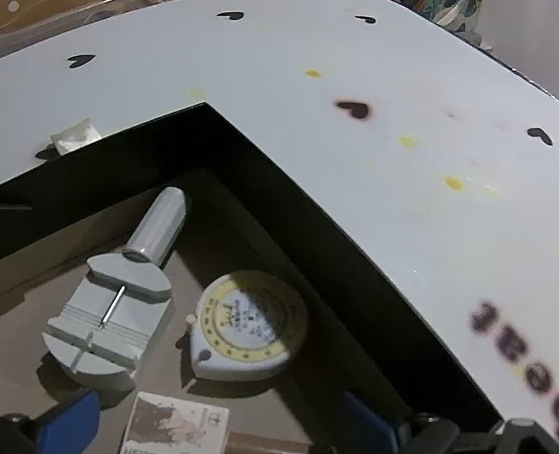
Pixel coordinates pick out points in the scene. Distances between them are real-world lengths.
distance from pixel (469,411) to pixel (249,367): 93 millimetres.
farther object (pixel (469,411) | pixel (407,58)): Pixel (407,58).
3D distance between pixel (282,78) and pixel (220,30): 121 millimetres.
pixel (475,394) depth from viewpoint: 131 millimetres.
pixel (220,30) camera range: 441 millimetres.
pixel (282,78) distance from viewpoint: 378 millimetres.
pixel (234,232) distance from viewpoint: 239 millimetres.
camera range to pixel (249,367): 181 millimetres.
